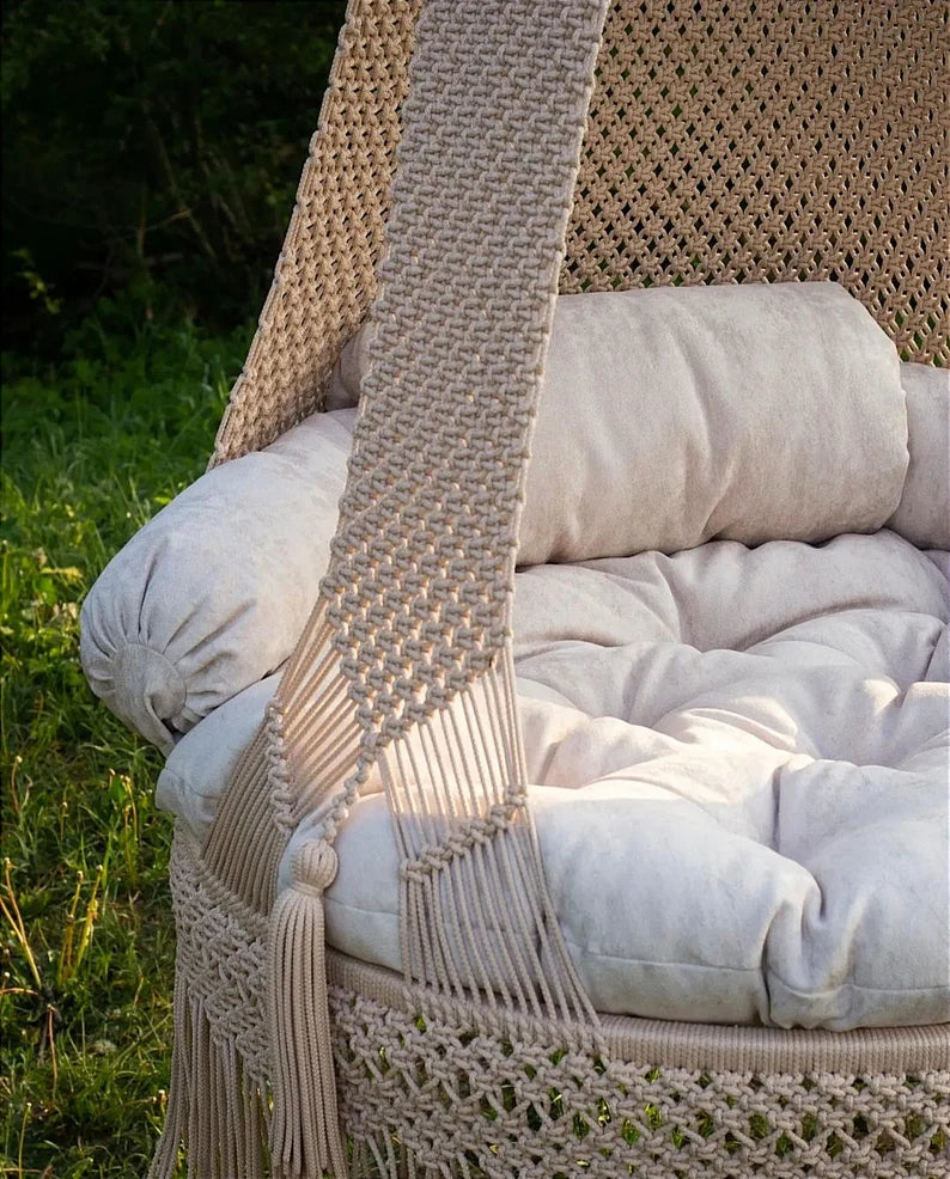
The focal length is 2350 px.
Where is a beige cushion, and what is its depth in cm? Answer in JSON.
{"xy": [708, 781], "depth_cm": 192.5}
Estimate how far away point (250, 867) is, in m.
1.901
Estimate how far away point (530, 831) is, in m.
1.752
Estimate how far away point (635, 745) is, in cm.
198.0
